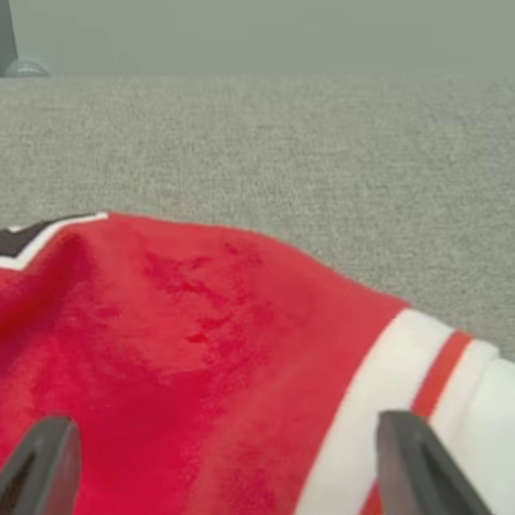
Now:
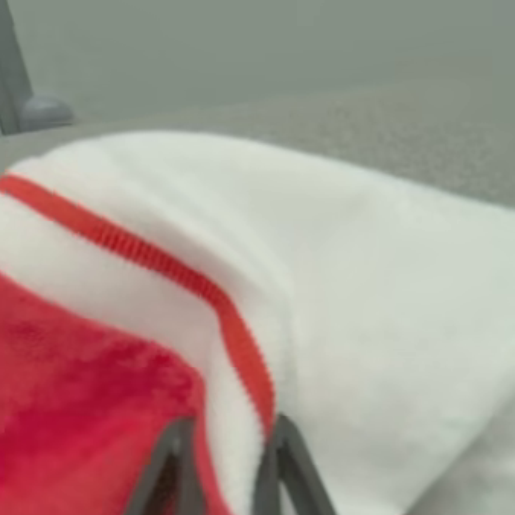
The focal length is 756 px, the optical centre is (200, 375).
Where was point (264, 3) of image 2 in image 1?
[239, 12]
